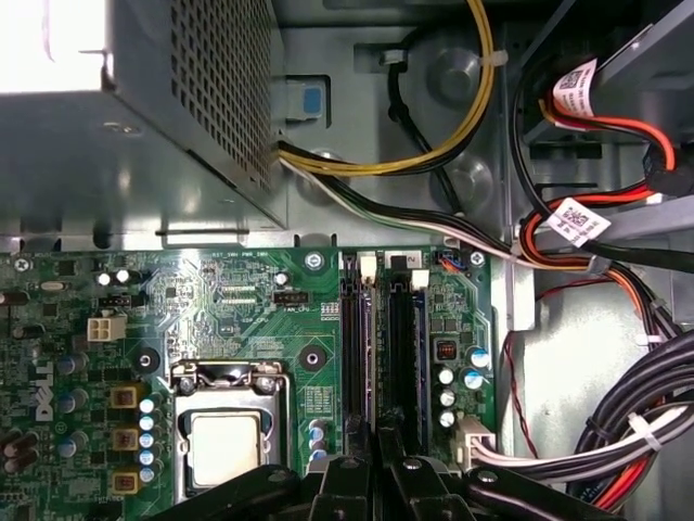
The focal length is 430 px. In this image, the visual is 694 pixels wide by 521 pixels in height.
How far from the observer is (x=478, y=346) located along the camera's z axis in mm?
186

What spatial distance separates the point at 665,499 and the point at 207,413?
22.0 centimetres

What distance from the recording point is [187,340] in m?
0.191

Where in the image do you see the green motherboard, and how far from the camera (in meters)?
[217, 304], 0.192 meters

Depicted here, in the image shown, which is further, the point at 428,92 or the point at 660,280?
the point at 428,92

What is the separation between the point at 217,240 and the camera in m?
0.198

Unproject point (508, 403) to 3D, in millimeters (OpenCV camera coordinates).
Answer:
(74, 63, 196)

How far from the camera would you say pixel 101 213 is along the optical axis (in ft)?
0.487

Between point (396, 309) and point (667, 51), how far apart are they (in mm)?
120

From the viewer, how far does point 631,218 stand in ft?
0.369

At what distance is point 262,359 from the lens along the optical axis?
19.0 cm

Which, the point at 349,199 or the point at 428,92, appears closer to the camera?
the point at 349,199

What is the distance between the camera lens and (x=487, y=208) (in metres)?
0.202

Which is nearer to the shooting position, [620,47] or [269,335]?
[620,47]

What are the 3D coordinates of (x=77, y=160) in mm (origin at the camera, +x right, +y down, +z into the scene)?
(-52, -20, 82)

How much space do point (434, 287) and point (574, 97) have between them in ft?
0.297

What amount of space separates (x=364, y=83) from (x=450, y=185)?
6.4 cm

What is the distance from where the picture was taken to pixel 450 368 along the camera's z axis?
183 mm
